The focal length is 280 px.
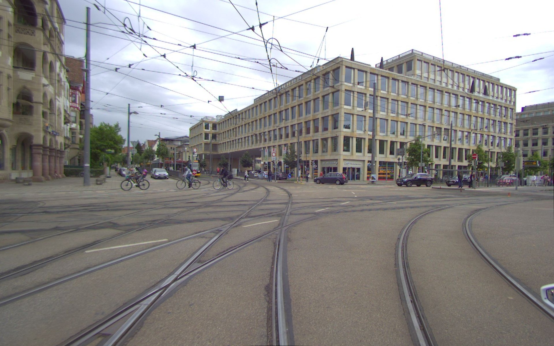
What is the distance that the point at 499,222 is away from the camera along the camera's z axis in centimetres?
879

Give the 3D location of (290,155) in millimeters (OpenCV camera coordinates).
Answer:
(2070, -3306, 49288)

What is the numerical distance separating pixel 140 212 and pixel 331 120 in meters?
43.7

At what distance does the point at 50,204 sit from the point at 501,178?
5331 centimetres

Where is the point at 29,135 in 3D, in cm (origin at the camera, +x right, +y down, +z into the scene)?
(-2427, -368, 2766)

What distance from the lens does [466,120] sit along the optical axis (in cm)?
6526

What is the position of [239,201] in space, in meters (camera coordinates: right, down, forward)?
(-1.84, 1.16, 13.21)

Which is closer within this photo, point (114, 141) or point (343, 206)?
point (343, 206)

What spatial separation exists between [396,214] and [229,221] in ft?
19.6

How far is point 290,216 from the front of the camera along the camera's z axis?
30.5 ft

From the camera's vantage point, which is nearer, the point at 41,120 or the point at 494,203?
the point at 494,203

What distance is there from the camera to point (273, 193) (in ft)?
58.8

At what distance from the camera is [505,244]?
6.10 metres

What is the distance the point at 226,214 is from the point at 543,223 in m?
10.2

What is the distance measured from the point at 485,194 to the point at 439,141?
43809 mm

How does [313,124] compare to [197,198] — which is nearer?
[197,198]

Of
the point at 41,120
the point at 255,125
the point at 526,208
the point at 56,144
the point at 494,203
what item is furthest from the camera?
the point at 255,125

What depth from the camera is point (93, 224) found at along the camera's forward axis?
24.5 feet

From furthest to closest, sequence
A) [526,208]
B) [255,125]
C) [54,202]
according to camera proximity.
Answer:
[255,125] > [526,208] > [54,202]

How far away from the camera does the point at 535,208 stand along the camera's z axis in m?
12.8

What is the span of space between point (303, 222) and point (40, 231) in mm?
6556

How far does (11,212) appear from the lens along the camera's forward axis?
904 centimetres

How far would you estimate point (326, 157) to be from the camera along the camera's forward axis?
5012 centimetres
